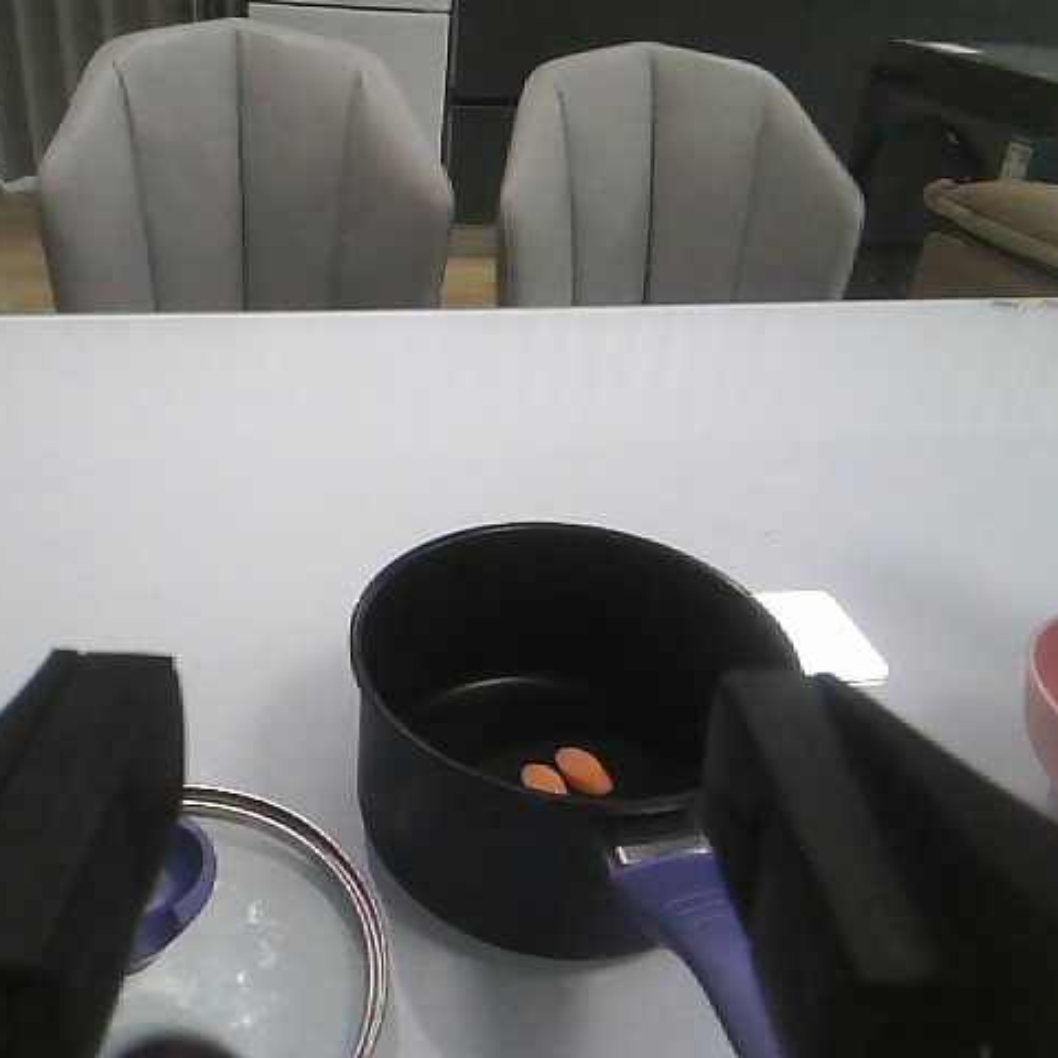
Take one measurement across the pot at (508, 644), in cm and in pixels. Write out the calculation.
Actual size ~ 17.1 cm
Opposite edges: (544, 955), (587, 528)
Size in pixels = sqrt((587 - 544)**2 + (955 - 528)**2) = 429 px
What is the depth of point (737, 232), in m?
1.424
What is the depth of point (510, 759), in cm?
46.9
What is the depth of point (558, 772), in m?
0.464
